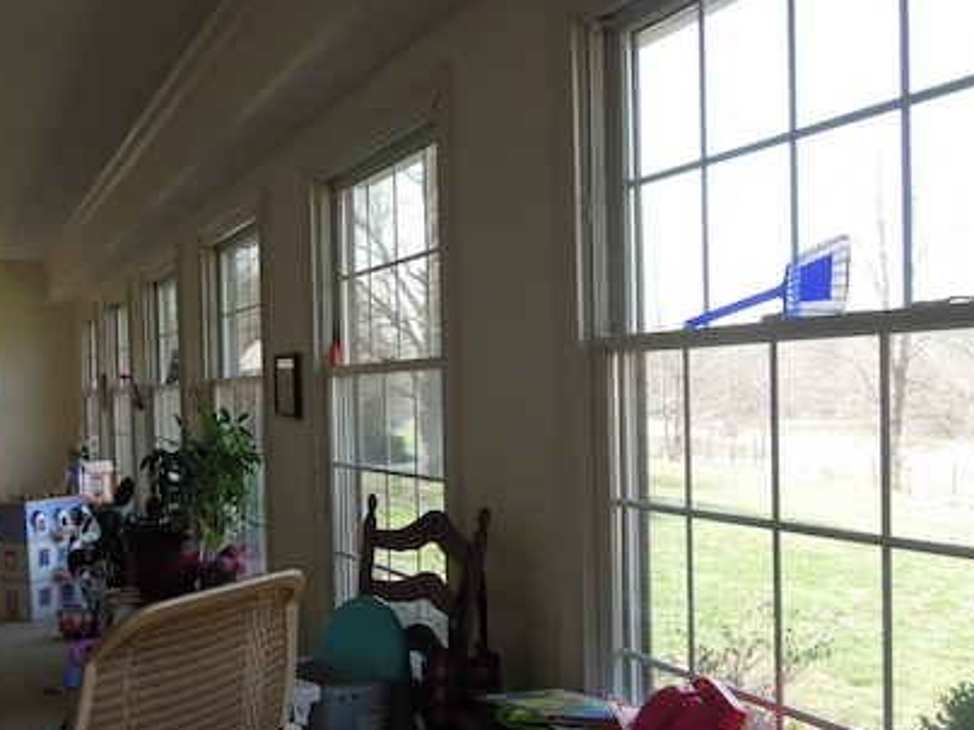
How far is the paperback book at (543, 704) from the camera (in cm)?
192.3
